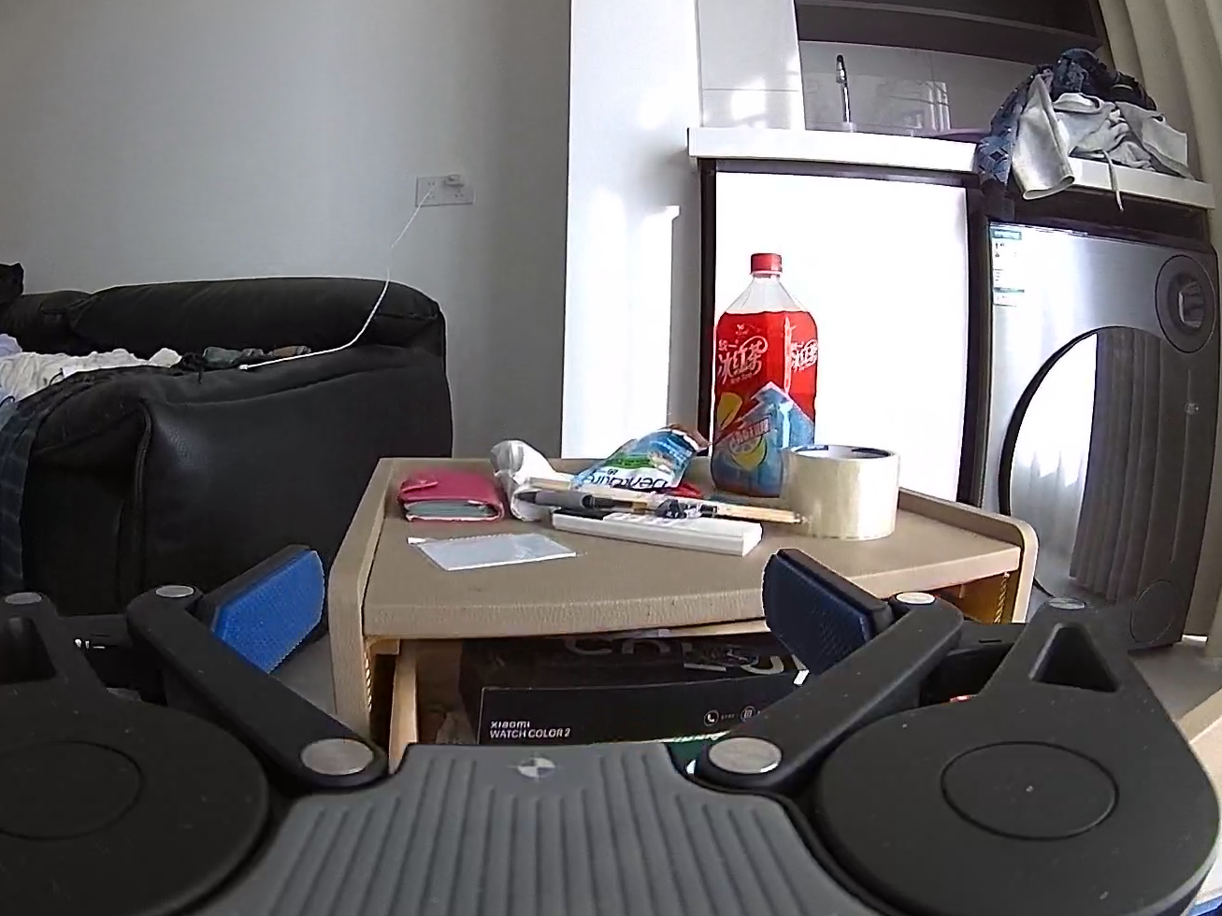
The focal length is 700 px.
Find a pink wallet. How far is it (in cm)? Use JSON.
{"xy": [429, 493], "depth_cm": 51.1}
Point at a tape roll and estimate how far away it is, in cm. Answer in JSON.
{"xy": [840, 489], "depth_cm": 44.0}
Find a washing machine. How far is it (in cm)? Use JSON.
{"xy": [1089, 437], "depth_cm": 95.2}
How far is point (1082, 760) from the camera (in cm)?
4.3
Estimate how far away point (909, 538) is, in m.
0.430
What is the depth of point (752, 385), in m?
0.590
